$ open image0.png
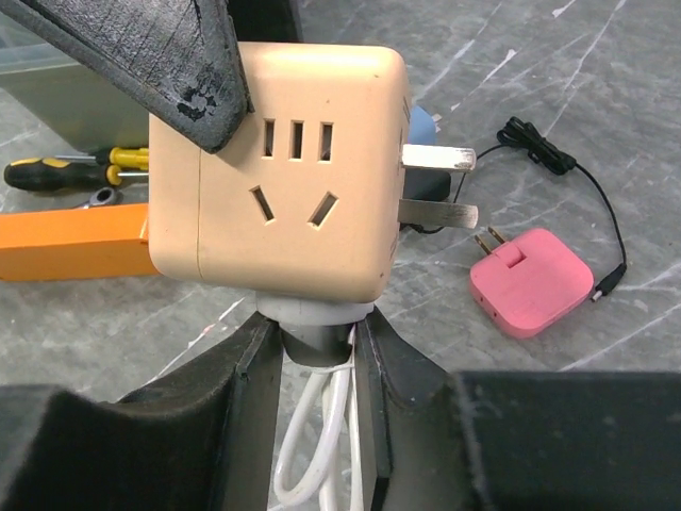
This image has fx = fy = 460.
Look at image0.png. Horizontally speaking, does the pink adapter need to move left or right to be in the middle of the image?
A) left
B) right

A)

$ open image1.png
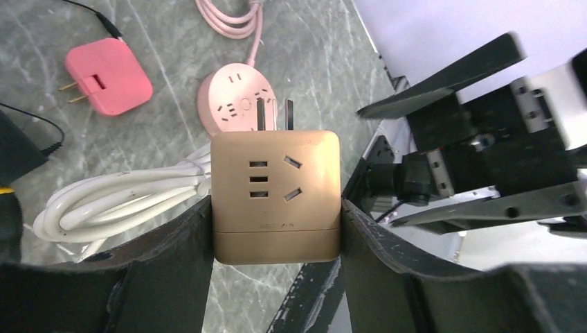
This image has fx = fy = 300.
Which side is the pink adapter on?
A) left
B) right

A)

